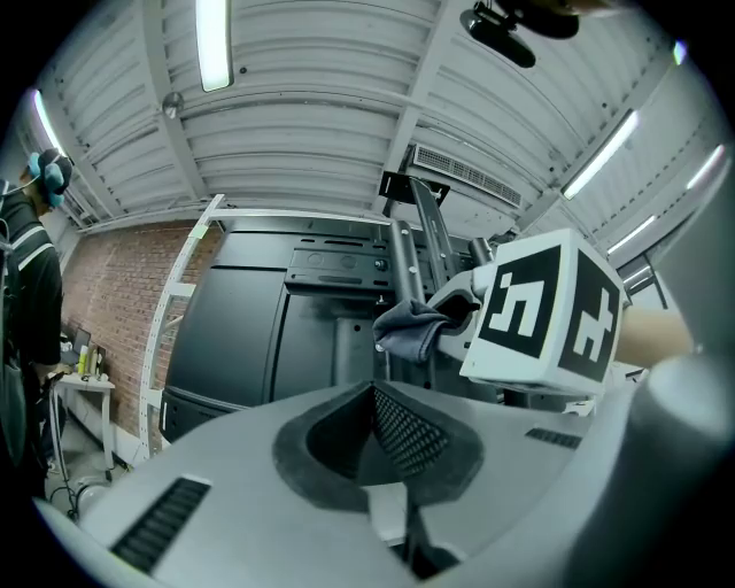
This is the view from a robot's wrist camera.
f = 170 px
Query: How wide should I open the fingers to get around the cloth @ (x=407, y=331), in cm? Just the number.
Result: 6.1
